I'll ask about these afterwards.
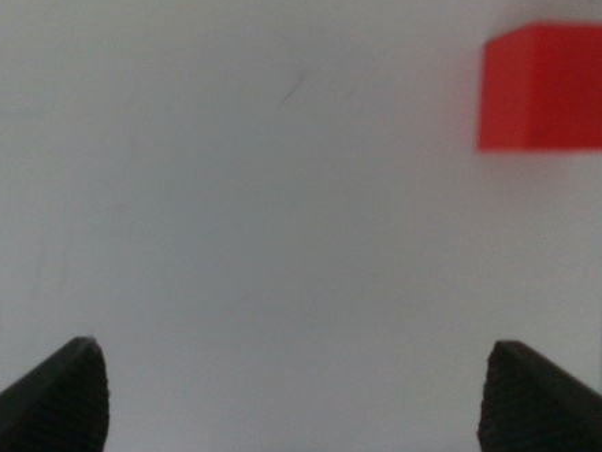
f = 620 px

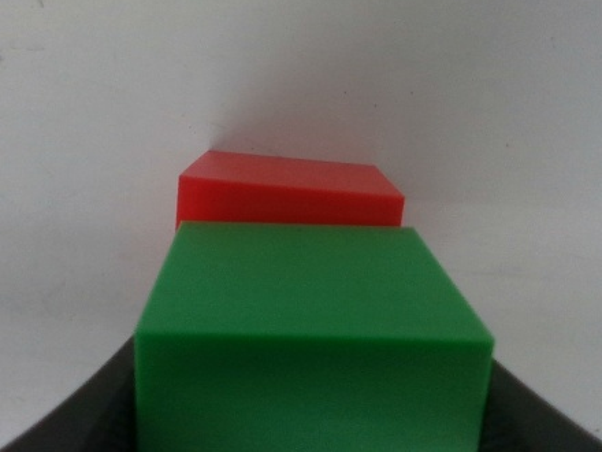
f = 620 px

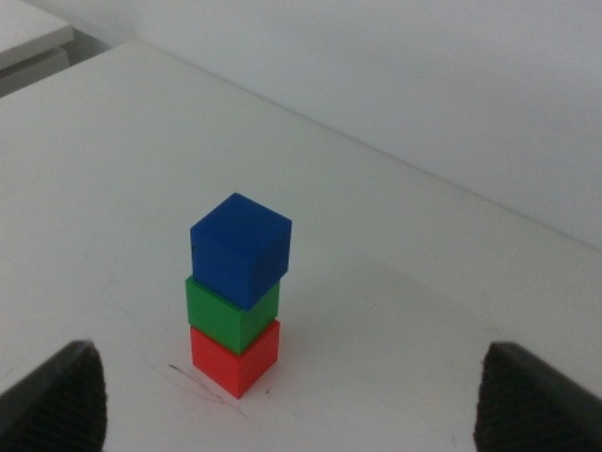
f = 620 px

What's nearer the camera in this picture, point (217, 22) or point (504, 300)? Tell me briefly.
Point (504, 300), by the look of it.

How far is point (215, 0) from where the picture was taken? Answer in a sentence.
I'd estimate 765 mm.

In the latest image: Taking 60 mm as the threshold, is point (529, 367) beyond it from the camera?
Yes

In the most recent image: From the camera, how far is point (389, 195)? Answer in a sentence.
Point (389, 195) sits about 682 mm away.

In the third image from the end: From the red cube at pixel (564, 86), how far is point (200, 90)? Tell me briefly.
Straight line: 158 mm.

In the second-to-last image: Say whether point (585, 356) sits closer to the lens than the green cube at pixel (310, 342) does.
No

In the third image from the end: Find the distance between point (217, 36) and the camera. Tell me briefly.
Depth: 291 mm.

